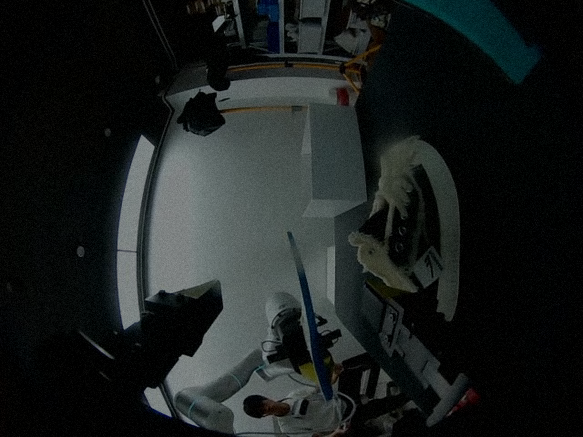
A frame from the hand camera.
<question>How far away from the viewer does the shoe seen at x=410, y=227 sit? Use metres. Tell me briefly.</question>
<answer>Relative to the camera, the shoe seen at x=410, y=227 sits at a depth of 0.17 m.</answer>
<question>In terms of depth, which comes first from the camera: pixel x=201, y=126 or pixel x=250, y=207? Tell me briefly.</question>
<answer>Depth-wise, of pixel x=201, y=126 and pixel x=250, y=207, the nearer is pixel x=201, y=126.</answer>
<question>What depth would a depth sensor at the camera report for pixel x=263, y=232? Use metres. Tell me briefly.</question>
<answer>Pixel x=263, y=232 is at a depth of 1.60 m.</answer>
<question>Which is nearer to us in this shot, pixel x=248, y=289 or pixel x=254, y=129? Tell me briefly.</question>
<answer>Of the two, pixel x=248, y=289 and pixel x=254, y=129, the one nearest the camera is pixel x=248, y=289.</answer>
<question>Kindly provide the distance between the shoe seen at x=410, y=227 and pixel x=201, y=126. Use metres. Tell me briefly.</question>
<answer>The segment joining the shoe seen at x=410, y=227 and pixel x=201, y=126 has a length of 1.55 m.</answer>
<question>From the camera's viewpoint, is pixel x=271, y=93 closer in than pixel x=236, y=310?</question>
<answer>No.</answer>
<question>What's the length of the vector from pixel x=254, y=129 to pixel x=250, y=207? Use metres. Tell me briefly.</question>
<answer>In the real scene, pixel x=254, y=129 and pixel x=250, y=207 are separated by 0.83 m, point to point.</answer>
